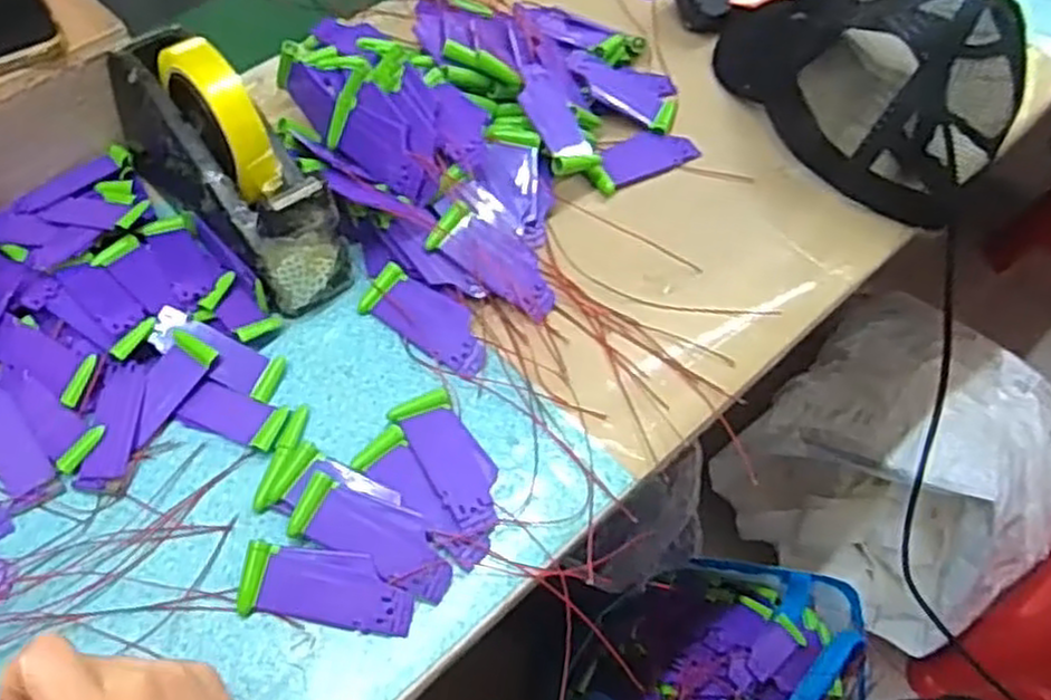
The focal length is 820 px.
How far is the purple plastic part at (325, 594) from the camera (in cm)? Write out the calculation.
Endpoints: (241, 577), (414, 601)
Physical size ≈ 9.0 cm
Size in the image = √((414 − 241)² + (601 − 577)²) = 175 px
Distance = focal length × physical size / size in the image = 820 × 9.0 / 175 = 42.2 cm
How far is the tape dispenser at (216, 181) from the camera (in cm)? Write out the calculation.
Endpoints: (126, 43), (327, 302)
Physical size ≈ 20.3 cm
Size in the image = √((327 − 126)² + (302 − 43)²) = 328 px
Distance = focal length × physical size / size in the image = 820 × 20.3 / 328 = 50.8 cm
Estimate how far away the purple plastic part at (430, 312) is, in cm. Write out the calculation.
Endpoints: (370, 282), (485, 357)
Physical size ≈ 8.5 cm
Size in the image = √((485 − 370)² + (357 − 282)²) = 137 px
Distance = focal length × physical size / size in the image = 820 × 8.5 / 137 = 50.9 cm
